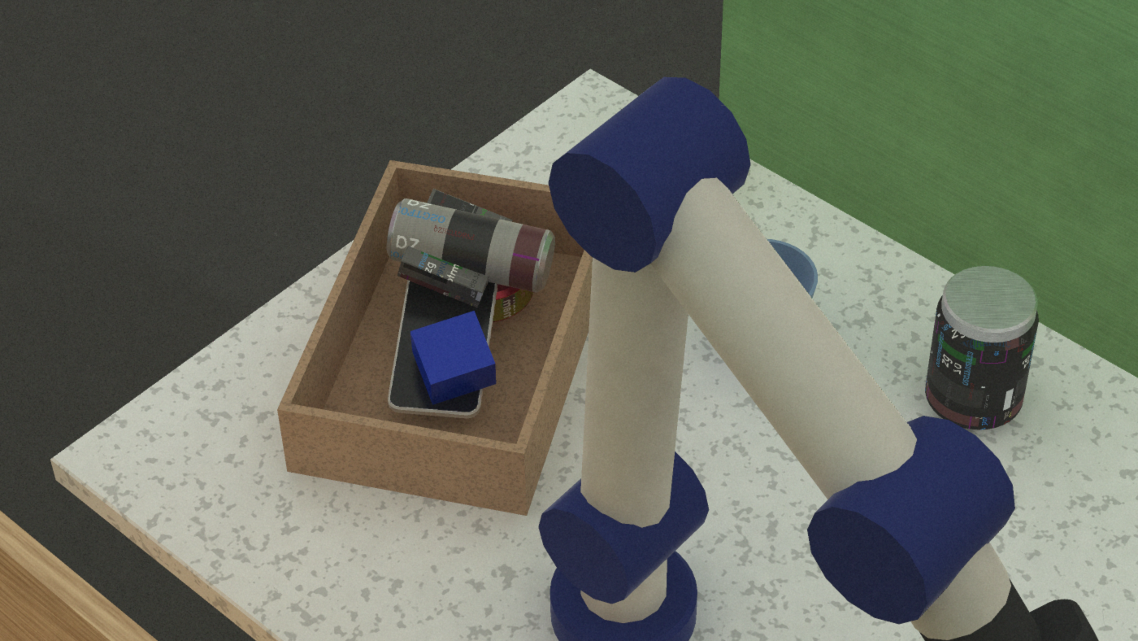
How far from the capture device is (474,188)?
195.5 centimetres

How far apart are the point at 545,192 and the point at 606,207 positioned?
1.965ft

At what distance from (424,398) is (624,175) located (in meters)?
0.559

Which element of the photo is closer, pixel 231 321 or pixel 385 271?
pixel 385 271

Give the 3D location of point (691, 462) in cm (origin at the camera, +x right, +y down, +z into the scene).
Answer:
(9.9, 11.5, 182.0)

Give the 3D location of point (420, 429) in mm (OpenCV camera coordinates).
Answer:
(-115, 84, 1749)

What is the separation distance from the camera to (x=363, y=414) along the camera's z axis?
1.857 m

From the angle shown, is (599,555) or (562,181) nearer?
(562,181)

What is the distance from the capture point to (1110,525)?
176.9 centimetres

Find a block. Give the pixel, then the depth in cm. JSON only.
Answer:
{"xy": [453, 357], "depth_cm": 180.9}

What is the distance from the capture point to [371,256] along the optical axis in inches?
76.02

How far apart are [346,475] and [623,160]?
570 millimetres

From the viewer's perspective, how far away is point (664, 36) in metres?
3.670

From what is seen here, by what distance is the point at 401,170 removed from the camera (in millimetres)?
1961

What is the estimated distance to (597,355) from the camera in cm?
147.0

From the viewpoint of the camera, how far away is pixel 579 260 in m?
1.980

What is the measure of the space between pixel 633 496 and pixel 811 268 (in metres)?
0.379

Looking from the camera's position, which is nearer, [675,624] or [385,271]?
[675,624]
